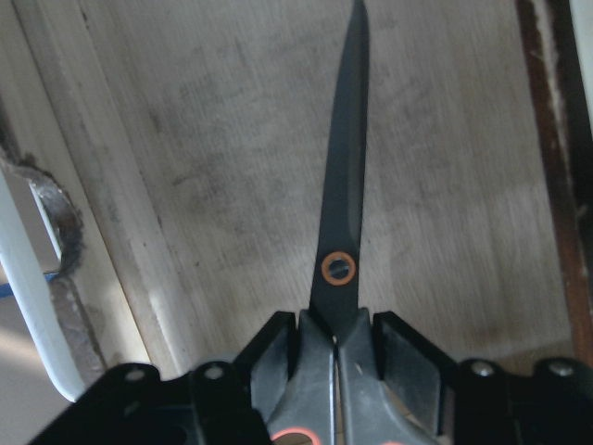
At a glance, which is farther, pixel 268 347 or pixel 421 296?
pixel 421 296

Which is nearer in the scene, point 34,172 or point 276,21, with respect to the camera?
point 34,172

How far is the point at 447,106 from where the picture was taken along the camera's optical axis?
0.654 feet

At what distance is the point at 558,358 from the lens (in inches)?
4.21

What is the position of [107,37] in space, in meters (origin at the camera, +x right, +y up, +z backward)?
(-0.091, 0.085, -0.201)

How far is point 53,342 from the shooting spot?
0.584ft

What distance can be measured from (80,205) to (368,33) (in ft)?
0.406

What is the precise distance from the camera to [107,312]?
0.163m

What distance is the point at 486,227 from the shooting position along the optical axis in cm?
20.9

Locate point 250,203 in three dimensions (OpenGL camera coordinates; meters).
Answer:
(-0.026, 0.009, -0.210)

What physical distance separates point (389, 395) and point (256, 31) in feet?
0.529

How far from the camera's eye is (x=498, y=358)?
22.2 centimetres

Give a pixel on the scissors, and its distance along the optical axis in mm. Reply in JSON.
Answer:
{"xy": [340, 205], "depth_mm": 137}

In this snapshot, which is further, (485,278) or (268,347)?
(485,278)

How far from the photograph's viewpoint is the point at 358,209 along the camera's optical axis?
13.8 cm

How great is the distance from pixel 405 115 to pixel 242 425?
0.520 feet

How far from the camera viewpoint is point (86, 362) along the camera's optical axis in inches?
6.04

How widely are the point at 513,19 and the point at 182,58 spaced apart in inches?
5.93
